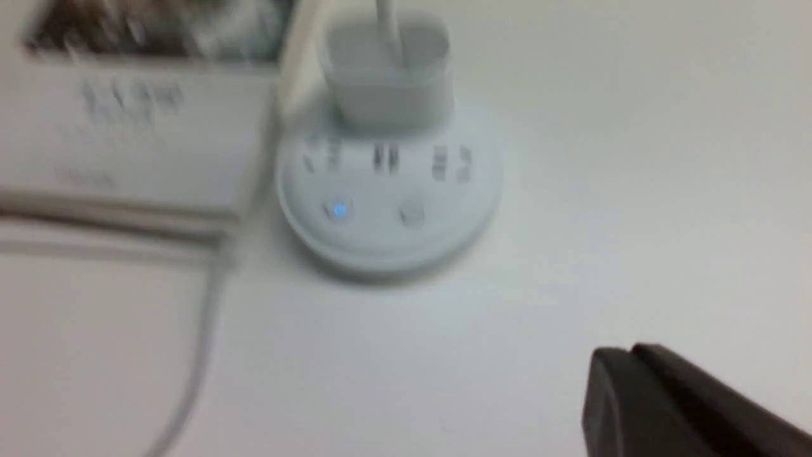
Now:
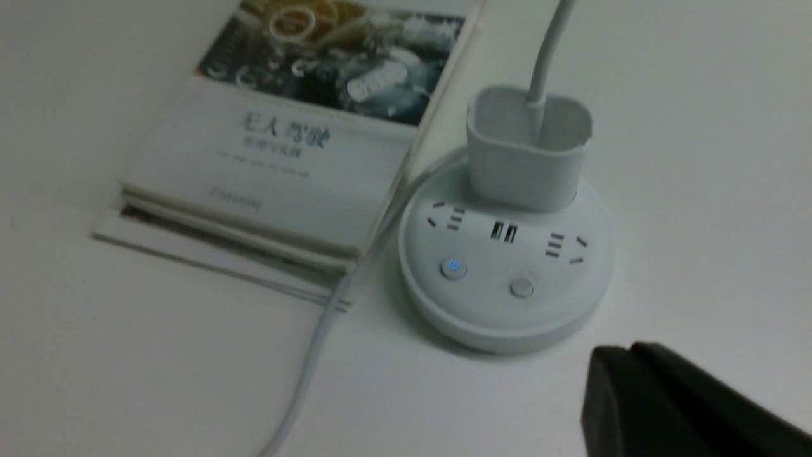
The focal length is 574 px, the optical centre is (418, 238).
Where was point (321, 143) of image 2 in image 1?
[173, 102]
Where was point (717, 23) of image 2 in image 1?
out of view
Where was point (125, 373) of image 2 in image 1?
[21, 387]
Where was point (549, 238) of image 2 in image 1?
[432, 156]
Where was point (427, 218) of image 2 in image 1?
[304, 160]
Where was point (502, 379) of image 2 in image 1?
[411, 306]
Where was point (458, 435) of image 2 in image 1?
[377, 371]
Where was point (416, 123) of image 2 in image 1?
[274, 59]
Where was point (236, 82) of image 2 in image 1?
[65, 48]
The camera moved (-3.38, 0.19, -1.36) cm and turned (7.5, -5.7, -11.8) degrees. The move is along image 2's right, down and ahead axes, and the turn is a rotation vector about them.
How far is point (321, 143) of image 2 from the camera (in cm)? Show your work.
Same point in image 1: (173, 102)
Lens distortion: small
Corrected for the turn = (173, 102) rotated by (-7.5, 5.7, 11.8) degrees = (266, 144)
Disparity in x = 266 − 321 = -55 px
Pixels from centre = 266 − 418 = -152 px
Depth = (focal length × move right − pixels from centre × move ahead) / disparity = (574 × (-3.38) − (-152) × (-1.36)) / (-55) = (-1940.12 − 206.72) / (-55) = -2146.84 / (-55) = 39.0 cm
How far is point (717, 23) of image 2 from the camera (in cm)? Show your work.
Same point in image 1: out of view, so can't triangulate
Depth by eye ≈ 46.5 cm
